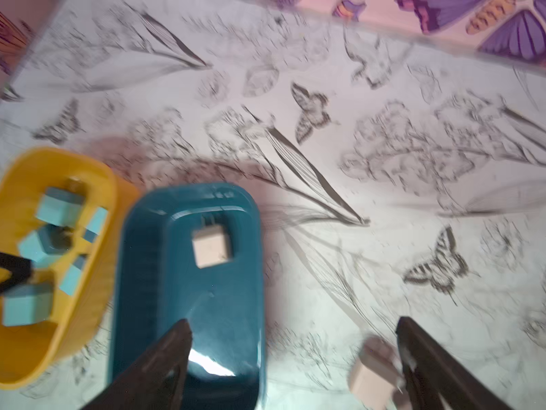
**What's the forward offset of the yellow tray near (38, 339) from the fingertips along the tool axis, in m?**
Approx. 0.130 m.

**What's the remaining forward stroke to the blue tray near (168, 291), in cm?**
Approx. 16.4 cm.

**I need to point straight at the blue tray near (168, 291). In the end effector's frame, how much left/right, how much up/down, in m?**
0.172 m left and 0.152 m down.

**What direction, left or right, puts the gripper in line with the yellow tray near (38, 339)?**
Left.

